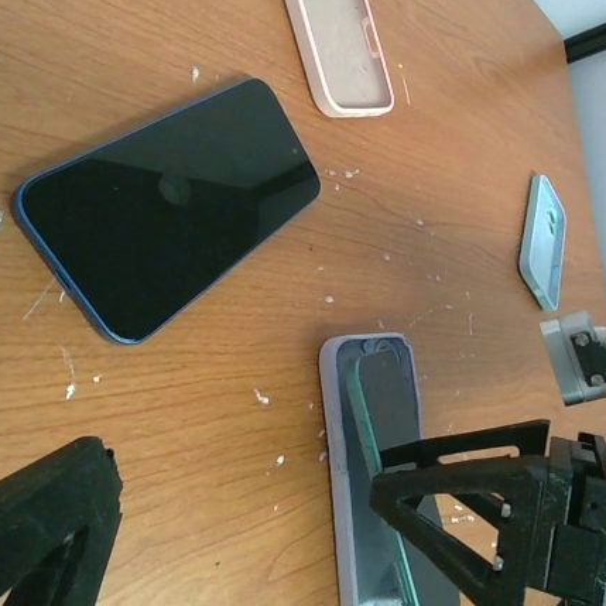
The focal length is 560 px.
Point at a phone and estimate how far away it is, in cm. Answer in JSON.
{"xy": [140, 221], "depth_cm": 22.0}
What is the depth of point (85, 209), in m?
0.203
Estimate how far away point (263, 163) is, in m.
0.276
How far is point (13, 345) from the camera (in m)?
0.182
